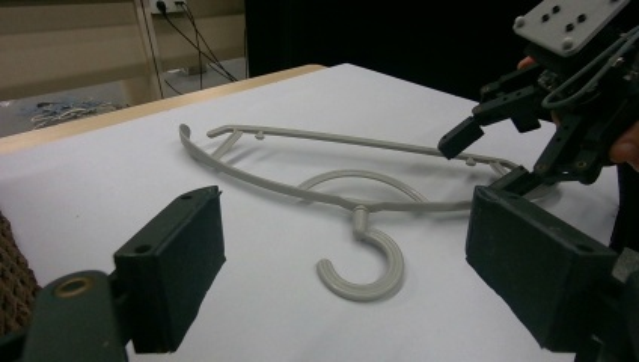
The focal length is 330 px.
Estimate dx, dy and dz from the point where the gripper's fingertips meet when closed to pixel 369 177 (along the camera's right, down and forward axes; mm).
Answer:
(41, -11, 211)

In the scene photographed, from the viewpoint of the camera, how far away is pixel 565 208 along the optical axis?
32.2 centimetres

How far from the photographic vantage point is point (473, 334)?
0.678 feet

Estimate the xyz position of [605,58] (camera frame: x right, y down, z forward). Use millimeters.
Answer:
(183, -79, 208)

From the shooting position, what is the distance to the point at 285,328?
20.3 centimetres

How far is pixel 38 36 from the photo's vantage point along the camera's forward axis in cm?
120.8

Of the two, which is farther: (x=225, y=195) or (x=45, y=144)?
(x=45, y=144)

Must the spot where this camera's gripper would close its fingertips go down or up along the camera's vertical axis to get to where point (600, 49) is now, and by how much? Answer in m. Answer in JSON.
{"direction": "up", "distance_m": 0.092}

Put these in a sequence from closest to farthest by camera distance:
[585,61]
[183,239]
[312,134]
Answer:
1. [183,239]
2. [585,61]
3. [312,134]

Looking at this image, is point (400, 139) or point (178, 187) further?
point (400, 139)

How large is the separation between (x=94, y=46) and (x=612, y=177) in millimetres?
1683

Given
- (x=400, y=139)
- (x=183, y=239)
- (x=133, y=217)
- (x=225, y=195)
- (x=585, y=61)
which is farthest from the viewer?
(x=400, y=139)

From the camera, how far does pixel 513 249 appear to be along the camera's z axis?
8.0cm

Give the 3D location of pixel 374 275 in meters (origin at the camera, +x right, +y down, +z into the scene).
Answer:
(0.041, 0.069, 0.241)

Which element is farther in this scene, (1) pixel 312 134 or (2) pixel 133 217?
(1) pixel 312 134

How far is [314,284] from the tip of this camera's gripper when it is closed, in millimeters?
136

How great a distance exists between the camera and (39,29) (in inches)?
47.18

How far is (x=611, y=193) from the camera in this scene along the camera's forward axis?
0.35m

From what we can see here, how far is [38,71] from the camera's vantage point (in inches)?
49.51

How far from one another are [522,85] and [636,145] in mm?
91

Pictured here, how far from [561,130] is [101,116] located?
1.812 feet

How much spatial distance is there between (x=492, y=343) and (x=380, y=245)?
0.312ft

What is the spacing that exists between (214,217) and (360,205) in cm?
20.1

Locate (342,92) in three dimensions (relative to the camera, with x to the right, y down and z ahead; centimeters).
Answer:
(4.0, -14.9, 55.4)

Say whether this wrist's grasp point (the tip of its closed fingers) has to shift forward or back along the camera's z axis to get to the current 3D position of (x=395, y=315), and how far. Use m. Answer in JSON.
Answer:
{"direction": "forward", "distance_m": 0.101}

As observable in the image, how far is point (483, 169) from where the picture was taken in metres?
0.37

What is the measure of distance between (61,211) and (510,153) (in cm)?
48.3
